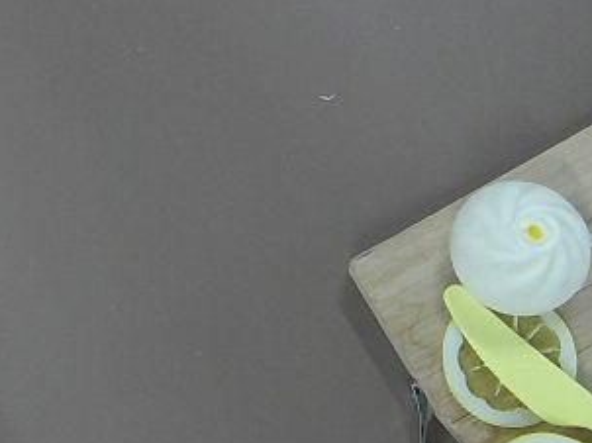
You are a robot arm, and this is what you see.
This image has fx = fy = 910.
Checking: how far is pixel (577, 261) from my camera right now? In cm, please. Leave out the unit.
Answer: 40.2
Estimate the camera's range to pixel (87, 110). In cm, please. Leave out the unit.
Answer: 46.9
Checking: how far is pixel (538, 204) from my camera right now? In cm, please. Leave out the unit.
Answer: 40.2
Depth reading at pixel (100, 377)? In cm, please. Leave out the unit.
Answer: 43.8
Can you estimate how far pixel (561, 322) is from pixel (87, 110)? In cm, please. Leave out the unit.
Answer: 25.3
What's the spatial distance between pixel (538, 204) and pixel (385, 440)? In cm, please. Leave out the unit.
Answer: 12.7
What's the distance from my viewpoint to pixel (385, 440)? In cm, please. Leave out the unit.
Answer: 43.0
